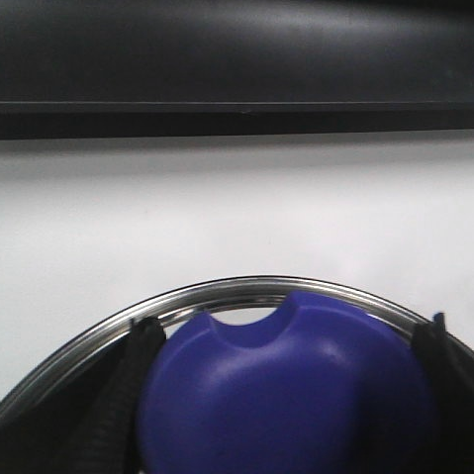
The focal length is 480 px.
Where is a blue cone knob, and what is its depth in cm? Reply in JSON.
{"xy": [313, 389], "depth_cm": 9.5}
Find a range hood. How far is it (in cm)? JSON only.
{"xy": [66, 67], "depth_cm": 28.2}
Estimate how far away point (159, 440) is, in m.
0.082
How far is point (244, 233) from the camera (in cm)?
41.9
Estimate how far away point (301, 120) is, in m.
0.331
